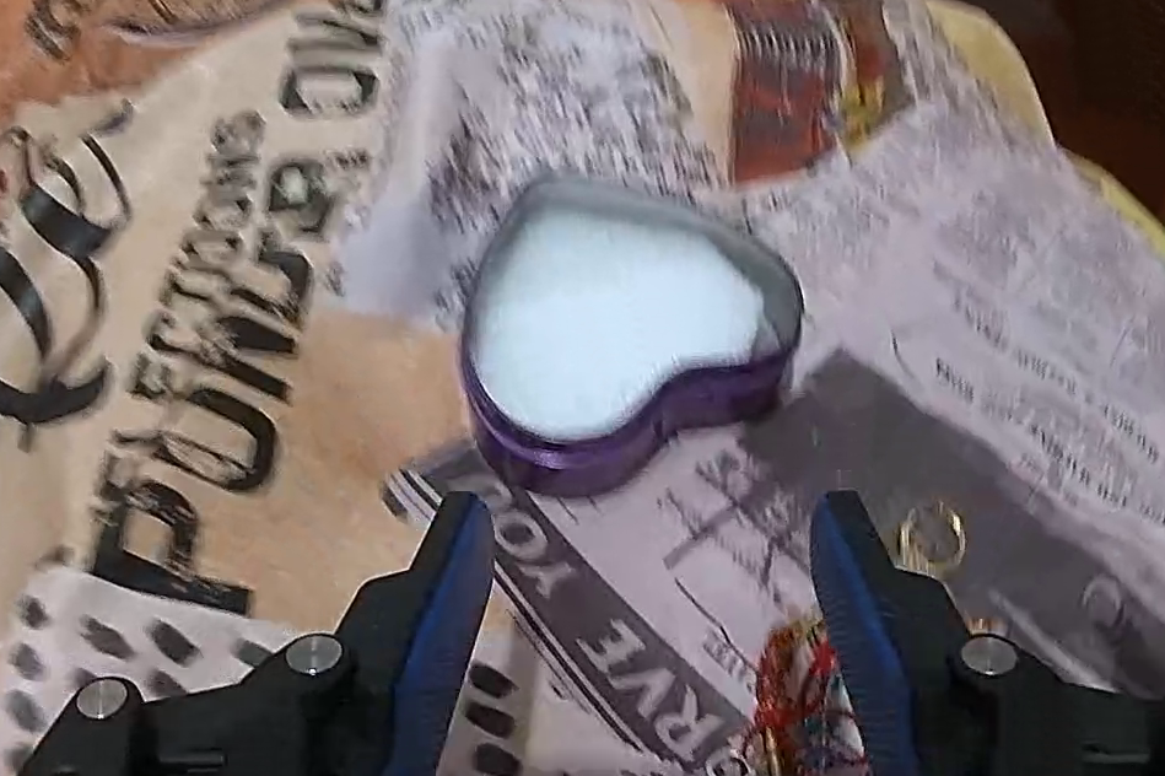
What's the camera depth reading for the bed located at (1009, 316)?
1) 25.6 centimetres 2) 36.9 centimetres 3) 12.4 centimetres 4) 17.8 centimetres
1

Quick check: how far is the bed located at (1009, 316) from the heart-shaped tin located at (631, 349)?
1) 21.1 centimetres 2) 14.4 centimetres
2

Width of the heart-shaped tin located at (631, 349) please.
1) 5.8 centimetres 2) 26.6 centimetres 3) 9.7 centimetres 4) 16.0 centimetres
3

